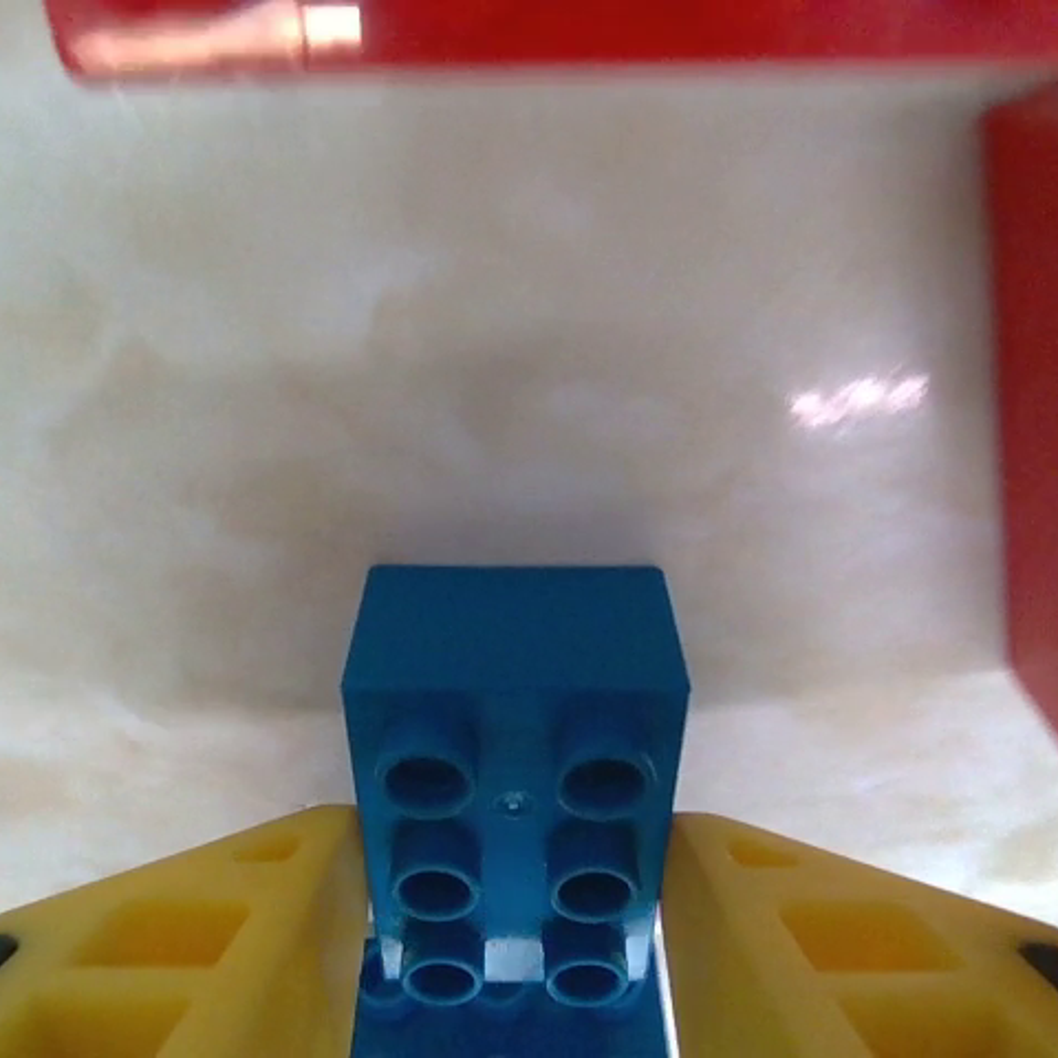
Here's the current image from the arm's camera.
Give your best guess for how wide the blue lego at 514,695 is. Tell me briefly.
The span of the blue lego at 514,695 from edge to edge is 3.1 cm.
Quick one: depth of the blue lego at 514,695? Tell me briefly.
The blue lego at 514,695 appears at a camera distance of 7.8 cm.
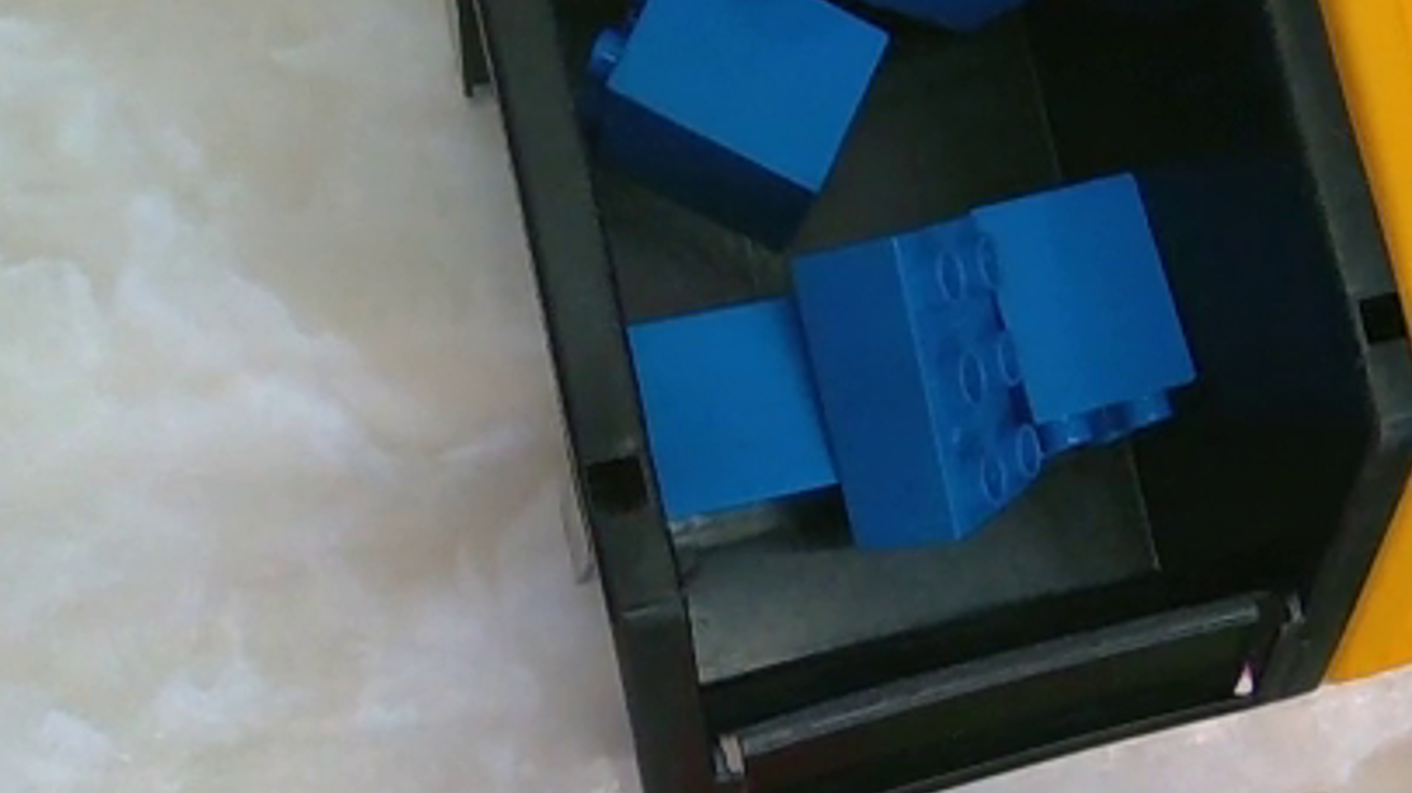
Give your best guess for how wide the blue brick at 933,443 is. Tell me briefly.
The span of the blue brick at 933,443 from edge to edge is 3.2 cm.
Quick one: depth of the blue brick at 933,443? Tell me briefly.
The blue brick at 933,443 appears at a camera distance of 20.8 cm.
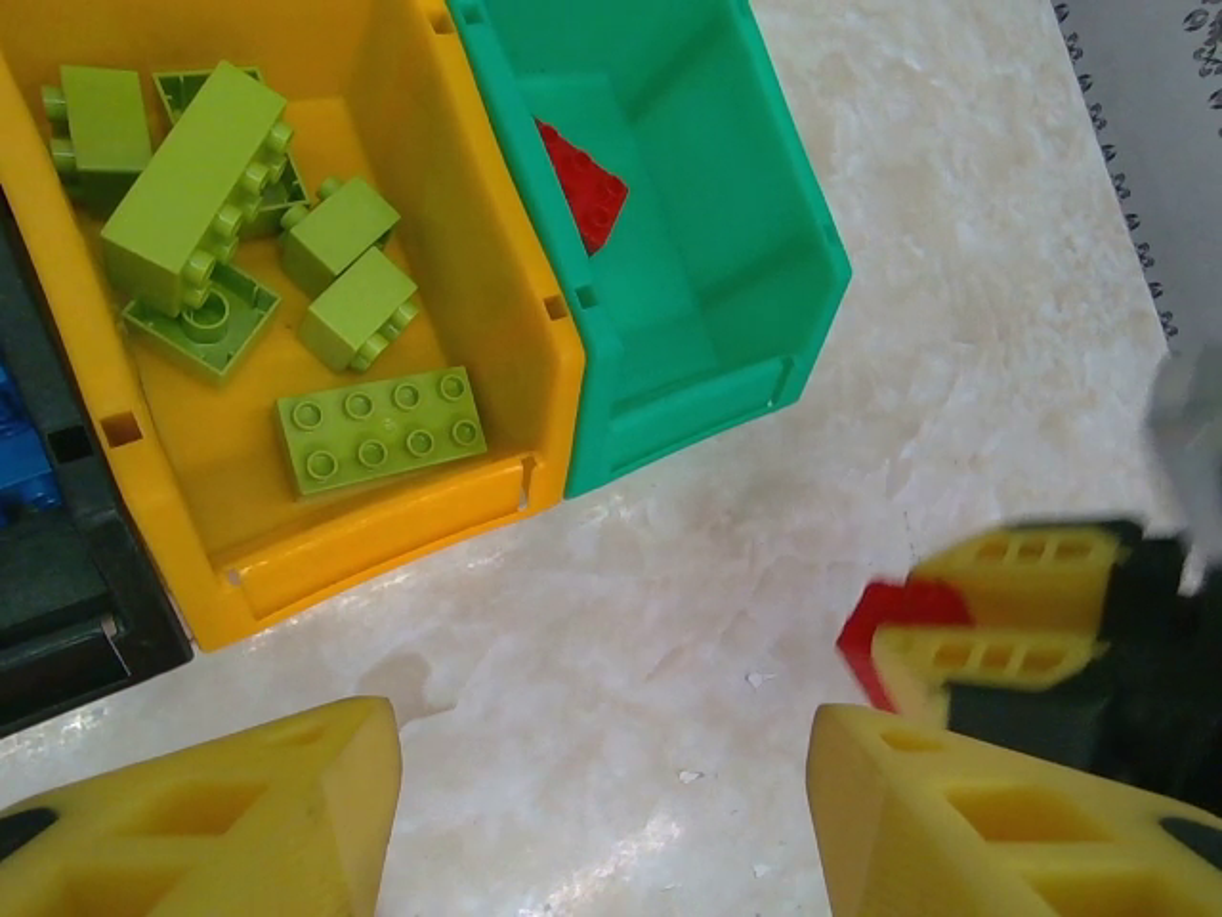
Give your best guess for how wide the lime green lego at 371,430 is. Tell me briefly.
The span of the lime green lego at 371,430 from edge to edge is 3.1 cm.
Quick one: depth of the orange-yellow bin? Tell me briefly.
The orange-yellow bin appears at a camera distance of 24.8 cm.
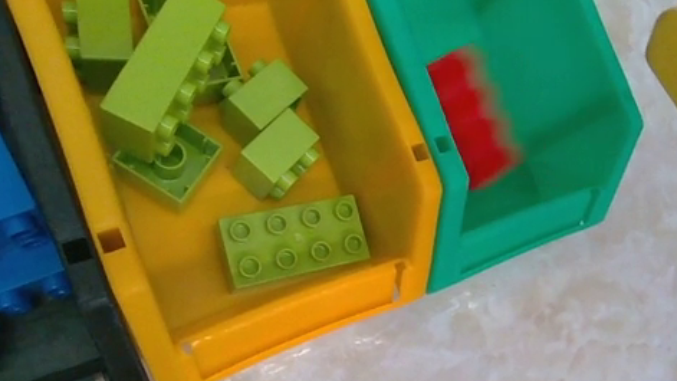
Quick one: depth of the red lego at 477,130? Tell me briefly.
The red lego at 477,130 appears at a camera distance of 28.4 cm.
